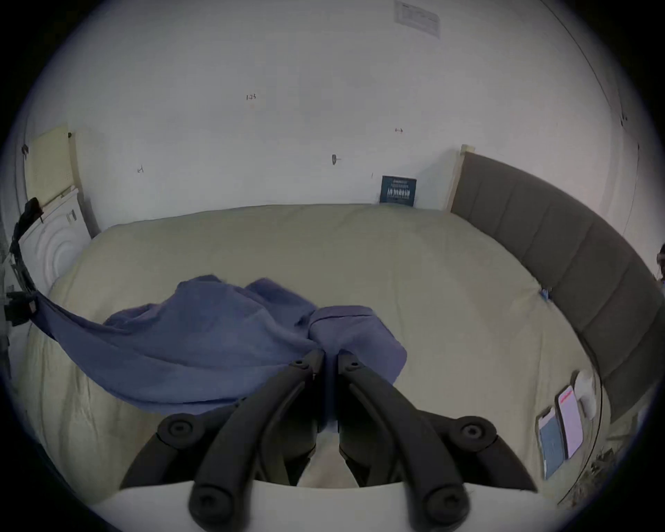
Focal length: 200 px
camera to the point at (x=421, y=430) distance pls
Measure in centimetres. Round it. 4
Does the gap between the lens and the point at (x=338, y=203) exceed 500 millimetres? Yes.
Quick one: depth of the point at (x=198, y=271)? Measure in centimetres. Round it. 39
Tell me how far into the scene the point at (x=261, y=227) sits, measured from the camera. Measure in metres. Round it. 0.58
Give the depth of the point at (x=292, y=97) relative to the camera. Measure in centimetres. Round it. 55
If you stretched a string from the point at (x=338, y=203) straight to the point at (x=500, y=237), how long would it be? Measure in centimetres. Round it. 67
